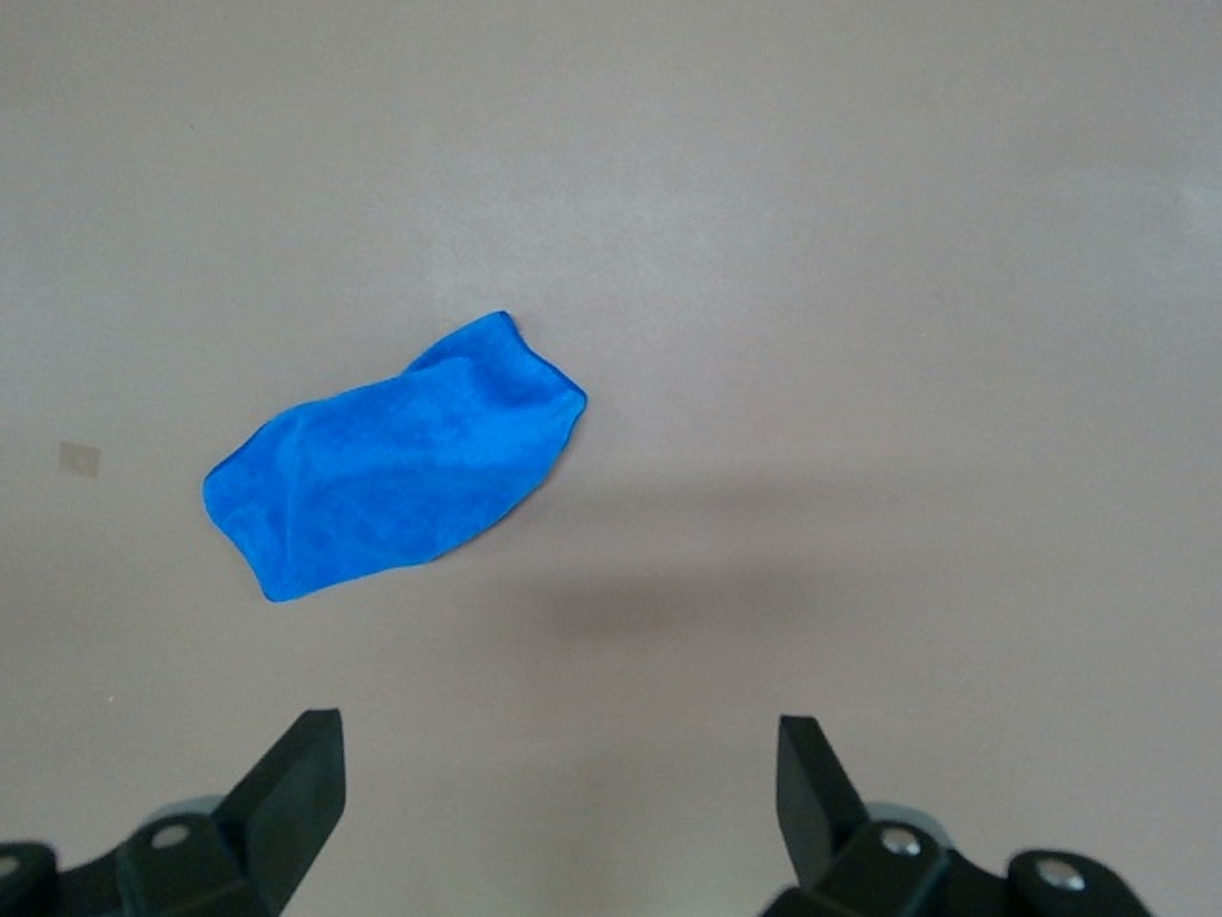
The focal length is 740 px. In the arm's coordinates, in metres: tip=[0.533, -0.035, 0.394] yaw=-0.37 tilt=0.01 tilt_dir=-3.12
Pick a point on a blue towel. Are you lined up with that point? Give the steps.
Blue towel: pixel (371, 478)
Spot straight below the gripper: (602, 476)
Gap right in the picture: about -0.172 m
Gap up in the picture: about 0.002 m
Picture right, in the arm's axes = (cos(yaw), sin(yaw)) = (cos(-0.37), sin(-0.37)) = (0.932, -0.362)
Picture up, in the arm's axes = (-sin(yaw), cos(yaw)) = (0.362, 0.932)
Move = gap right * picture right + gap up * picture up = -0.172 * (0.932, -0.362) + 0.002 * (0.362, 0.932) = (-0.160, 0.064) m
Goal = tip + move = (0.533, -0.035) + (-0.160, 0.064) = (0.373, 0.029) m
Length of the move = sqrt((-0.160)^2 + 0.064^2) = 0.172 m
Lined up (within 0.02 m)? 0.172 >= 0.02, so no
